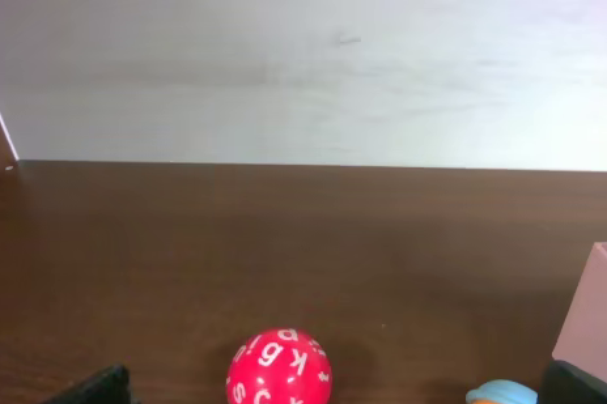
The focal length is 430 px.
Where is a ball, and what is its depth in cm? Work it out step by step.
Position in the image: (280, 370)
Edges: (226, 383), (331, 383)
Size in pixels = 331 − 226 = 105 px
Real size ≈ 6.1 cm
Distance from the camera = focal length × real size / size in pixels = 430 × 6.1 / 105 = 25.0 cm
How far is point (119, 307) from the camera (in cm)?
36.8
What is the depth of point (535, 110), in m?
0.569
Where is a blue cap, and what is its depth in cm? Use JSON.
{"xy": [501, 391], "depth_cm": 23.7}
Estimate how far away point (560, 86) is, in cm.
55.1
